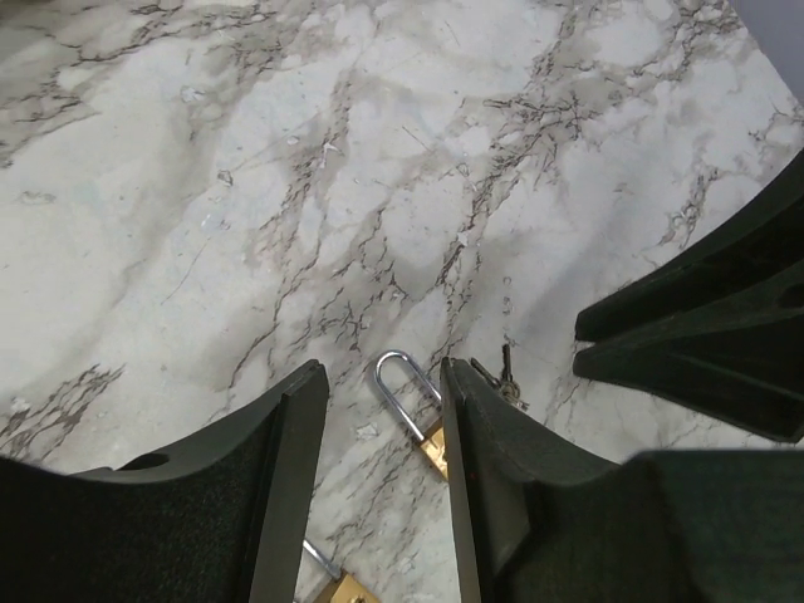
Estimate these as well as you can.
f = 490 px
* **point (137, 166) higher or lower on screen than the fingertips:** higher
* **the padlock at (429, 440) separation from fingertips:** 11.0 cm
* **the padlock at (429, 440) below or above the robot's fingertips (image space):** below
